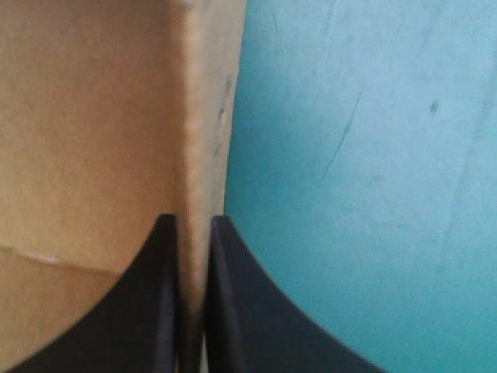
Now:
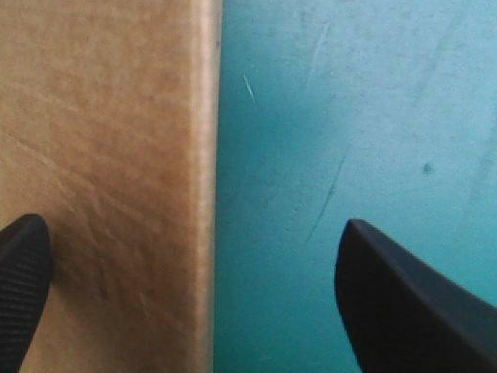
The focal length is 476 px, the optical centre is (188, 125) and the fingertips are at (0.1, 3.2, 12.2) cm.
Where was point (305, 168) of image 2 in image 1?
[325, 105]
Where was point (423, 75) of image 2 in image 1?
[429, 21]
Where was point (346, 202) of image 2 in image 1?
[361, 139]
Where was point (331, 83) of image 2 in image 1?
[351, 26]
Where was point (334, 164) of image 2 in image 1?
[351, 103]
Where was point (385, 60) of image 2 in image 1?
[398, 5]
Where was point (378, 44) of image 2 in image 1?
out of view
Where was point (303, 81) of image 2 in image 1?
[326, 24]
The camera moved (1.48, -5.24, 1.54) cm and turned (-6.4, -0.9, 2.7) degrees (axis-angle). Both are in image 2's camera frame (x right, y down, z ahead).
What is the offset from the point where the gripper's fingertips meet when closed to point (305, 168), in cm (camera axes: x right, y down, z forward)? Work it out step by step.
In image 1: (325, 105)
Lens distortion: small
Corrected for the turn = (325, 105) rotated by (6.4, 0.9, -2.7) degrees = (332, 44)
Disparity in y = 44 - 168 = -124 px
Pixels from centre = 44 - 125 = -81 px
Depth = (focal length * move down - pixels from centre * move ahead) / disparity = (476 * (-5.24) - (-81) * 1.54) / (-124) = (-2494.24 - (-124.74)) / (-124) = -2369.5 / (-124) = 19.1 cm
Right of the camera = (x - centre x) * depth / focal length = (305 - 188) * 19.1 / 476 = 4.7 cm
Down from the camera = (y - centre y) * depth / focal length = (168 - 125) * 19.1 / 476 = 1.7 cm
From the fingertips = (right, down, depth) - fingertips = (4.7, 1.7, 19.1) - (0.1, 3.2, 12.2) = (4.6, -1.5, 6.9) cm
Is that point where the fingertips would close? no
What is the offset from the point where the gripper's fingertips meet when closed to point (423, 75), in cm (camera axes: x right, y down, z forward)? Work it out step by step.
In image 1: (429, 21)
Lens distortion: small
Corrected for the turn = (429, 21) rotated by (6.4, 0.9, -2.7) degrees = (440, -50)
Disparity in y = -50 - 75 = -125 px
Pixels from centre = -50 - 125 = -175 px
Depth = (focal length * move down - pixels from centre * move ahead) / disparity = (476 * (-5.24) - (-175) * 1.54) / (-125) = (-2494.24 - (-269.5)) / (-125) = -2224.74 / (-125) = 17.8 cm
Right of the camera = (x - centre x) * depth / focal length = (423 - 188) * 17.8 / 476 = 8.8 cm
Down from the camera = (y - centre y) * depth / focal length = (75 - 125) * 17.8 / 476 = -1.9 cm
From the fingertips = (right, down, depth) - fingertips = (8.8, -1.9, 17.8) - (0.1, 3.2, 12.2) = (8.7, -5.1, 5.6) cm
Is that point where the fingertips would close? no
